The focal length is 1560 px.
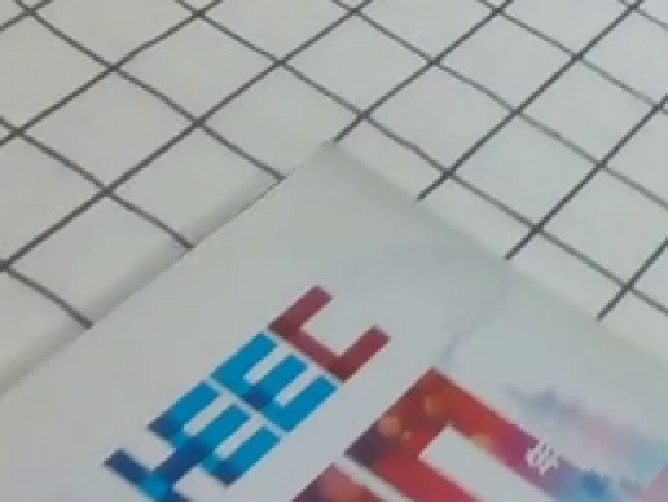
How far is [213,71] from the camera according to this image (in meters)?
0.629

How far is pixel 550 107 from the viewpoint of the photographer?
63.9 centimetres

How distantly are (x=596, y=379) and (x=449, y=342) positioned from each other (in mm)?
53

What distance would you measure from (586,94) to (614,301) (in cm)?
11.6

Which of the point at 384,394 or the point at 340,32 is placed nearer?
the point at 384,394

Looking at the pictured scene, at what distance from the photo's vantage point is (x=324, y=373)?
524 mm

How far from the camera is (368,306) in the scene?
547 mm

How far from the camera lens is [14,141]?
59.3 centimetres

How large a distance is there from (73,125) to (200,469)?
0.552 ft

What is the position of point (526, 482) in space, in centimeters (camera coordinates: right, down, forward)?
(6.2, 7.5, 50.3)

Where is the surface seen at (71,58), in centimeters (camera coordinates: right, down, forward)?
(-10.2, -7.5, 62.5)

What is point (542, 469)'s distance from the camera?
0.507 m

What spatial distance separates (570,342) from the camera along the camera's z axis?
54.7cm

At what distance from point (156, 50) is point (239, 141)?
0.059 meters

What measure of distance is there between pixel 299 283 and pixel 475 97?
0.134m

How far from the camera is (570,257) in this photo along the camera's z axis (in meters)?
0.580

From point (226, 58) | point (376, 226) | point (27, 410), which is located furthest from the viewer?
point (226, 58)

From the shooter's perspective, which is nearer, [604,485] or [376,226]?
[604,485]

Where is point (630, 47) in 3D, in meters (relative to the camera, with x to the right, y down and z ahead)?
(0.129, -0.089, 0.672)

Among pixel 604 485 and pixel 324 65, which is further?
pixel 324 65

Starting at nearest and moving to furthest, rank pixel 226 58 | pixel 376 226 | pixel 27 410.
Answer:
pixel 27 410, pixel 376 226, pixel 226 58

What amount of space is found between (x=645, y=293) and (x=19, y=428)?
0.229 meters

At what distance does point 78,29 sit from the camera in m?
0.637
